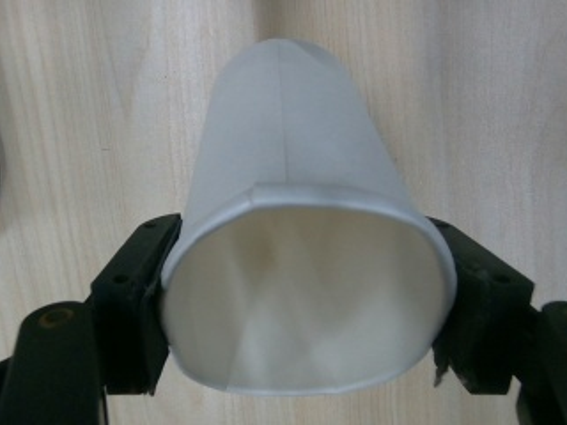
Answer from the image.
Between the surface at (x=396, y=117) and the surface at (x=325, y=69), which is at greater depth? surface at (x=396, y=117)
Compute the depth of the surface at (x=550, y=54) in camera coordinates. Give it in cm. Just the number. 17.0
Range to the surface at (x=454, y=25)? Give it in cm. Just the number. 17.2
Is the surface at (x=355, y=41) nearer the camera than the surface at (x=332, y=174), or is it the reverse? surface at (x=332, y=174)
Is the surface at (x=544, y=177) at less than 11 centimetres from the camera? True or false? False.
